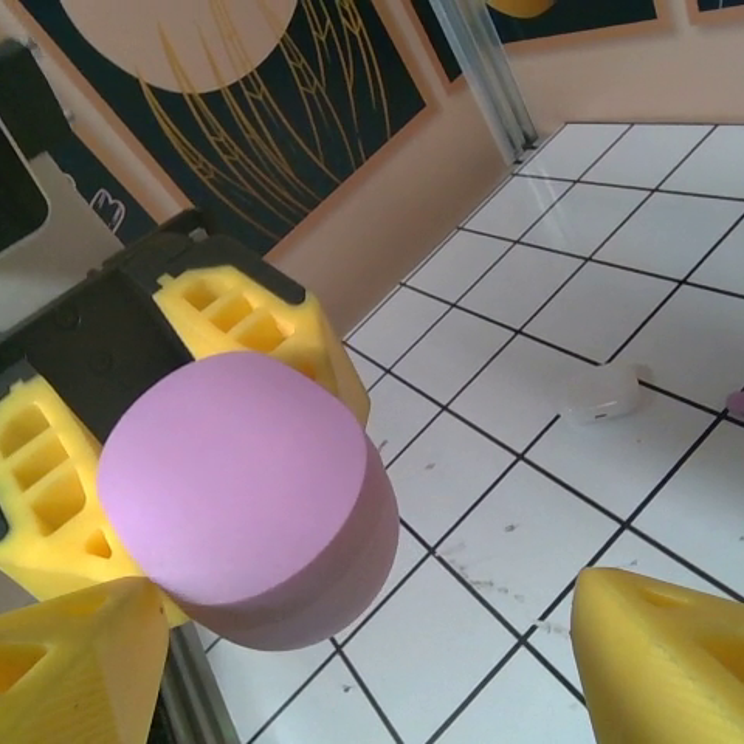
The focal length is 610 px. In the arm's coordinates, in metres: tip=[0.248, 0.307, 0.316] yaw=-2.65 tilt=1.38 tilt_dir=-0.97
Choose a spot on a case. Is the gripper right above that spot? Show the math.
Case: at (248, 496)
Spot straight below the gripper: (369, 604)
Offset right in the image ≈ -0.007 m
Offset up in the image ≈ 0.008 m
Image right, in the arm's axes = (cos(yaw), sin(yaw)) = (cos(-2.65), sin(-2.65)) = (-0.882, -0.472)
Image up, in the arm's axes = (-sin(yaw), cos(yaw)) = (0.472, -0.882)
Move = offset right * image right + offset up * image up = -0.007 * (-0.882, -0.472) + 0.008 * (0.472, -0.882) = (0.010, -0.004) m
New position = tip + move = (0.248, 0.307) + (0.010, -0.004) = (0.258, 0.303) m
Distance to move = sqrt(0.010^2 + (-0.004)^2) = 0.011 m
Lined up (within 0.02 m)? 0.011 < 0.02, so yes
